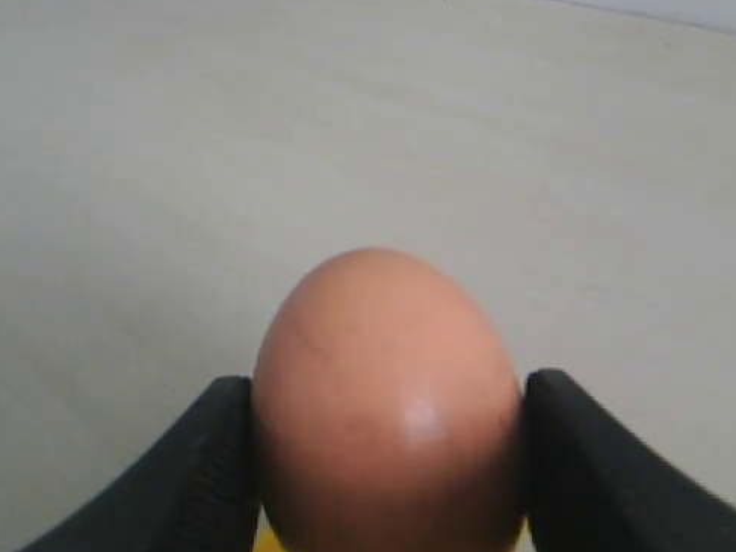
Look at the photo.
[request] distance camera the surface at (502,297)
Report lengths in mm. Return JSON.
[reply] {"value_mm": 239}
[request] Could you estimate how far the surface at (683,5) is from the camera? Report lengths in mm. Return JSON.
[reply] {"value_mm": 314}
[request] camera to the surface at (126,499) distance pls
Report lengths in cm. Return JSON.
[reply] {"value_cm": 8.4}
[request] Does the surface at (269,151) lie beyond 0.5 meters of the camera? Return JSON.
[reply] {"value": false}
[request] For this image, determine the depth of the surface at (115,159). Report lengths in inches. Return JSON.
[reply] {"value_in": 13.4}
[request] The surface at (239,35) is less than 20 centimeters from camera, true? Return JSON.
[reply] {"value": false}
